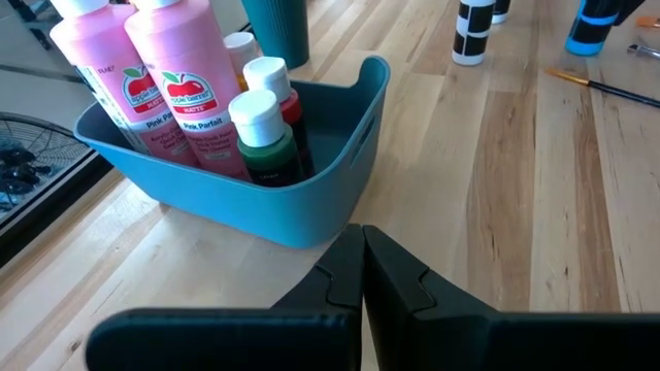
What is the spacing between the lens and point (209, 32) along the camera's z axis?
190 millimetres

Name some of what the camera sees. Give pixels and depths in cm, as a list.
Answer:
- pink bottles (182, 71): 18.9 cm
- blue bin (330, 144): 29.4 cm

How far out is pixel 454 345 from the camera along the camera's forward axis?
0.043 meters

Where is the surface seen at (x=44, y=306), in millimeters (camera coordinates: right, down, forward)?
(-199, 82, 229)

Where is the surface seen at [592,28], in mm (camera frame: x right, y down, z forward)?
(260, -160, 330)

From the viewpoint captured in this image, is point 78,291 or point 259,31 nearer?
point 78,291

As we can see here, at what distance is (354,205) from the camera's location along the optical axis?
0.807ft

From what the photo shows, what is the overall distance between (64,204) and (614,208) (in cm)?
43.1

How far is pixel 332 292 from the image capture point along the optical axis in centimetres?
6.4

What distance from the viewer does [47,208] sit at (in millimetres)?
282

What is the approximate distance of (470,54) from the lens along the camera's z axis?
0.355 metres

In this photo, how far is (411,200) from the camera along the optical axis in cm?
25.0

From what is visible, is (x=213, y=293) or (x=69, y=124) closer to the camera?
(x=213, y=293)

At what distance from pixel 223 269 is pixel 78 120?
14.3 centimetres

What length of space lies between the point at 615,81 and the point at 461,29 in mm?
151

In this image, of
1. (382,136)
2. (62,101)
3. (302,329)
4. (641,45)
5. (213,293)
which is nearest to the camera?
(302,329)

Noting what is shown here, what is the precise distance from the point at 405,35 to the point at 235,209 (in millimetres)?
348

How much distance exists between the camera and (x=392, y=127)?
0.310m
